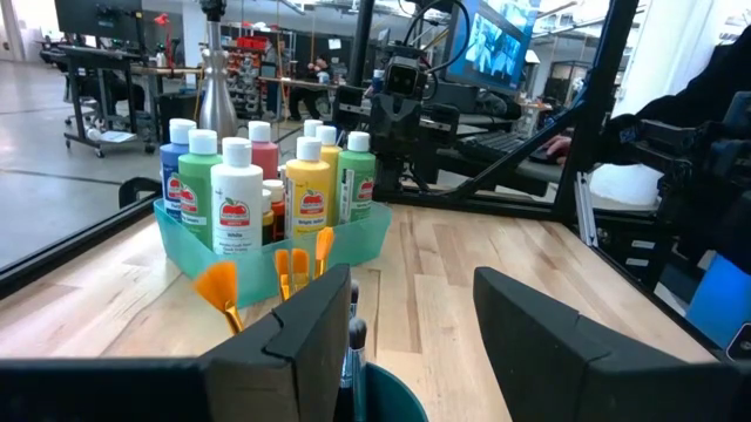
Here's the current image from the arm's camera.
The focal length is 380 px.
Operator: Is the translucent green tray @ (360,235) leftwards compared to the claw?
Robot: yes
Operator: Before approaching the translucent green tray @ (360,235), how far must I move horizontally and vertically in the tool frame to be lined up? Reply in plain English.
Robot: Shift 0.032 m to the left and 0.118 m down.
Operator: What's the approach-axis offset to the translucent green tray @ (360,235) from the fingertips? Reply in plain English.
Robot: 0.312 m from the fingertips.
